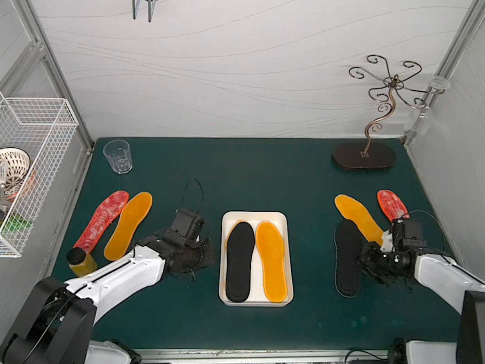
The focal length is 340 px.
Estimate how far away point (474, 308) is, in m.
0.451
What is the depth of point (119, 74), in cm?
105.1
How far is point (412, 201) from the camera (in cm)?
107.8
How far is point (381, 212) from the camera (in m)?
1.048
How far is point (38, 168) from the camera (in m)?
0.671
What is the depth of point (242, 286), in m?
0.880
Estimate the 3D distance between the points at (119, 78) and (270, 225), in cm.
65.8
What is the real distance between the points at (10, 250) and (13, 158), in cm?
20.2
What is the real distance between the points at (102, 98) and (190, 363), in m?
0.840
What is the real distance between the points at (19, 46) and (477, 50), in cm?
124.2
